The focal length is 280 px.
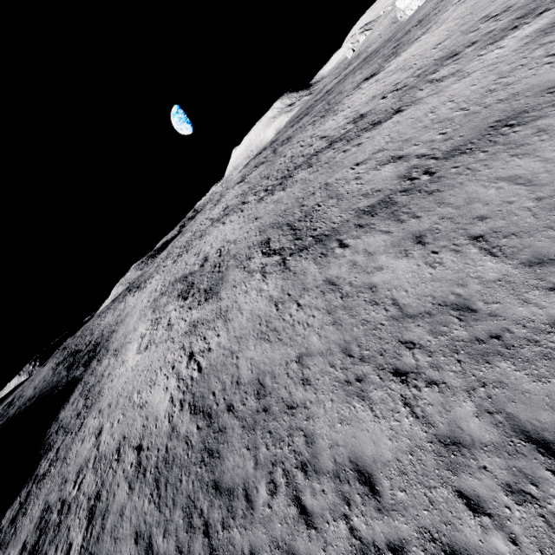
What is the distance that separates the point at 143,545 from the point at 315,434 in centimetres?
826

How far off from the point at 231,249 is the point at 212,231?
53.3ft

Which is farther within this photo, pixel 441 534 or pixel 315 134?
pixel 315 134

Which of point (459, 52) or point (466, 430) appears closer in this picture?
point (466, 430)

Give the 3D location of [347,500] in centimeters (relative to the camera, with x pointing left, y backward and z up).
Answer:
(-185, -736, -592)

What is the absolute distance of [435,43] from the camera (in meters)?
26.8

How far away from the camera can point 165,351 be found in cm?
2247

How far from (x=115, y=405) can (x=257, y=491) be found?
18477mm

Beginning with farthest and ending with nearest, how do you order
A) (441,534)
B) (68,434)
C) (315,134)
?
(315,134), (68,434), (441,534)

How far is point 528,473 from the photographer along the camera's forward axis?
5.71 m

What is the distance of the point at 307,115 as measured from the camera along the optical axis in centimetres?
6450

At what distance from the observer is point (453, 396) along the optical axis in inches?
291

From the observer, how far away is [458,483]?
6.25 meters

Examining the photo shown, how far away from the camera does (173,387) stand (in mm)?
17297

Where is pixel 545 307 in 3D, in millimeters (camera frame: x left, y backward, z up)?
(-7144, -7410, -799)

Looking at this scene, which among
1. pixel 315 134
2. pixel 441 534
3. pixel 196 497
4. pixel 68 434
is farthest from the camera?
pixel 315 134

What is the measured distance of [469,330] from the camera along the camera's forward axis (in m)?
8.23

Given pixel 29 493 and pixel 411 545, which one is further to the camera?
pixel 29 493

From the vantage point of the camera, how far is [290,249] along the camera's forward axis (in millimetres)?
19484

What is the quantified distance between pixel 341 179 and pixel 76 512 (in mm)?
26885

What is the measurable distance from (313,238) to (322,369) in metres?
9.68

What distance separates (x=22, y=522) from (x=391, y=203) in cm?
3183

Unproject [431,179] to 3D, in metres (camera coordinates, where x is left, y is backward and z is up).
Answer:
(-7.82, -14.10, 5.00)
